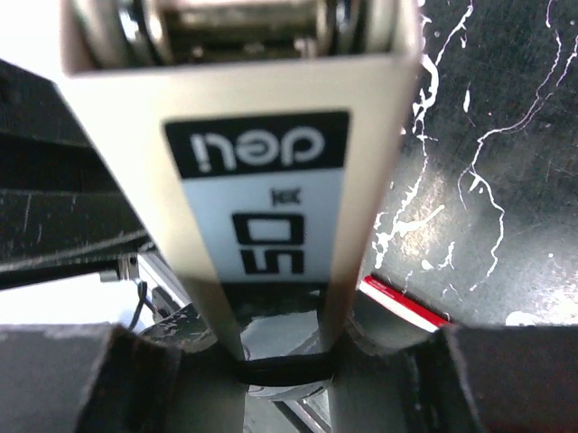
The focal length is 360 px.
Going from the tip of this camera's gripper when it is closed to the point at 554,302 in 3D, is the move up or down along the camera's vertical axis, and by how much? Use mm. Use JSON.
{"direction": "down", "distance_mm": 21}

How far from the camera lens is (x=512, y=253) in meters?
0.18

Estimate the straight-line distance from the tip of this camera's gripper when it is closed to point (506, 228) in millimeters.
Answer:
117

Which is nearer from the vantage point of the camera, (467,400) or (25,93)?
(467,400)

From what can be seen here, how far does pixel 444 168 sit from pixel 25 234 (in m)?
0.19

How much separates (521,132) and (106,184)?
0.623ft

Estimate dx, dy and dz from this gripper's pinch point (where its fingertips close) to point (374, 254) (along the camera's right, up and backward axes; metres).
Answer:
(0.057, -0.004, -0.091)

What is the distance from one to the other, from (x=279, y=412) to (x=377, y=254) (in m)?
0.23

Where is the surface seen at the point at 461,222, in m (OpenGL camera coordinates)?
(0.093, -0.001, -0.194)

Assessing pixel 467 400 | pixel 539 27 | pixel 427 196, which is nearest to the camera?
pixel 467 400

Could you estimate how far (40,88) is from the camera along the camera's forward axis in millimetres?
108

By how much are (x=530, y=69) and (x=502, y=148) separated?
0.04 m

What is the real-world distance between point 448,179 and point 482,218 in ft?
0.09

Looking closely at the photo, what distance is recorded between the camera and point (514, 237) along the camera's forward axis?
0.18 m

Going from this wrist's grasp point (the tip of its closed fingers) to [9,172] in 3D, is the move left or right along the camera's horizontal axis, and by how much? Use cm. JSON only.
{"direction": "left", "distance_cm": 8.9}

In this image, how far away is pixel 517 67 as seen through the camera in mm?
160

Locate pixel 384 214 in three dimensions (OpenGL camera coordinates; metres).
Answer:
(0.059, 0.004, -0.227)

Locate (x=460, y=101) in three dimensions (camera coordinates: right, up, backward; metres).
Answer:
(0.086, 0.061, -0.180)

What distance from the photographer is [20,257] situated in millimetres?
96

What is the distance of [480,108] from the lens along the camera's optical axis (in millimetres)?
174

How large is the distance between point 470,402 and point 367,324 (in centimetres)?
5.0

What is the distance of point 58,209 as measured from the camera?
4.19 inches

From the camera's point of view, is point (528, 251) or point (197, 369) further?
point (528, 251)

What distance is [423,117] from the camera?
0.638 ft

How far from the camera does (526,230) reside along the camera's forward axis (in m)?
0.17

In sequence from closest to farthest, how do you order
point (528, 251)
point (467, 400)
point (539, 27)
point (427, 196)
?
point (467, 400), point (539, 27), point (528, 251), point (427, 196)
